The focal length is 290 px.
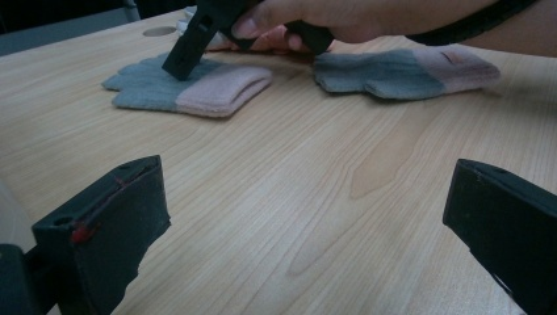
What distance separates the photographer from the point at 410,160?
0.623 feet

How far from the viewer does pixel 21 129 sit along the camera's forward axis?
0.768 ft

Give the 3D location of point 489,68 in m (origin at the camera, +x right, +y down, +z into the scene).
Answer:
(0.195, -0.082, 0.261)

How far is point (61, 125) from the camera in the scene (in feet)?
0.777

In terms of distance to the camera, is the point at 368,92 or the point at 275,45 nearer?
the point at 368,92

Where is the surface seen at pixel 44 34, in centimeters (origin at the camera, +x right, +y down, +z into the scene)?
(-99.6, -52.3, 120.2)

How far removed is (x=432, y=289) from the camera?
0.125 meters

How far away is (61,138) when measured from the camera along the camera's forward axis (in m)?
0.222

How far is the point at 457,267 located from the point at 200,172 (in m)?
0.152

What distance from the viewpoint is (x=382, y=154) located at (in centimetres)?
19.5

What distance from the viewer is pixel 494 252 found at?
0.239ft

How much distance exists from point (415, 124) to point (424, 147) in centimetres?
2.9

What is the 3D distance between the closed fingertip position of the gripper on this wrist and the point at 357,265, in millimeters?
56

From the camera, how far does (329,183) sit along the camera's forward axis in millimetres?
176

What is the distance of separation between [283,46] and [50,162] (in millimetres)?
248

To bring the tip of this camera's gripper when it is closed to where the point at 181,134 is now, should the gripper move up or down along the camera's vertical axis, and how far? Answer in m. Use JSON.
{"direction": "up", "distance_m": 0.026}

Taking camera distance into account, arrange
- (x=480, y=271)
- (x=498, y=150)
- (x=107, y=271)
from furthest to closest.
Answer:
(x=498, y=150), (x=480, y=271), (x=107, y=271)

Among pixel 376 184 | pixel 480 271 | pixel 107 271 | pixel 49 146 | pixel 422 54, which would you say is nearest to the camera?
pixel 107 271

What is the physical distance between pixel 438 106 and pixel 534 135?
0.067m

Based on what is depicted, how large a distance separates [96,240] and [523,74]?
373mm

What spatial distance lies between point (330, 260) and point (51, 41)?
1539 mm

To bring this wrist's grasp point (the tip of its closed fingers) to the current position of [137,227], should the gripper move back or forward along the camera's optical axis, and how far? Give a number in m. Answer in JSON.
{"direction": "back", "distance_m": 0.037}

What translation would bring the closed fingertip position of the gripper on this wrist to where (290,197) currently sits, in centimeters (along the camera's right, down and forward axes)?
(-0.2, 1.6, 5.5)

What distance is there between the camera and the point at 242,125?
0.747 feet

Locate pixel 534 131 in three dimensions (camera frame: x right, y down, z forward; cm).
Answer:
(18.9, -1.9, 21.0)

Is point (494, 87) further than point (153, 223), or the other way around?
point (494, 87)
